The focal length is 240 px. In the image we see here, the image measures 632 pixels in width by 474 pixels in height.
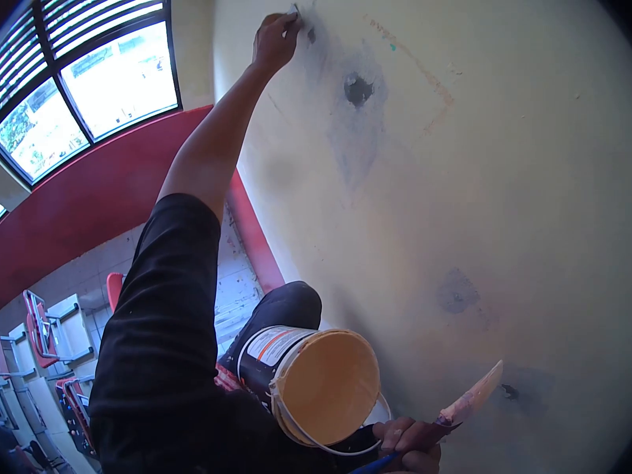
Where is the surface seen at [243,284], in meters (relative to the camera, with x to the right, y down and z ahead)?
(-0.723, 0.472, 2.322)

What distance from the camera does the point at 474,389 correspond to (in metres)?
0.169

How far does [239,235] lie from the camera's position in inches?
98.63

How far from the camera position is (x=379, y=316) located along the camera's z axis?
452 mm

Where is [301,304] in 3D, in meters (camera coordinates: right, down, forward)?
(-0.032, 0.145, 0.512)

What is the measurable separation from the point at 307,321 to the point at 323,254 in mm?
173

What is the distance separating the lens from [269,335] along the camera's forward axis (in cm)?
37.6

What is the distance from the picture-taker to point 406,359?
1.309ft

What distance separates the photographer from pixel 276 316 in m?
0.479

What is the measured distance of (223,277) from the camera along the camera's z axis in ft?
7.690

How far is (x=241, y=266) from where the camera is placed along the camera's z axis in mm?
2365

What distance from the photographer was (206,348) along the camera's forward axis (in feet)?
0.578

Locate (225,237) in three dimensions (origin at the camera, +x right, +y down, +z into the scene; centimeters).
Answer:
(-99.7, 0.2, 253.8)
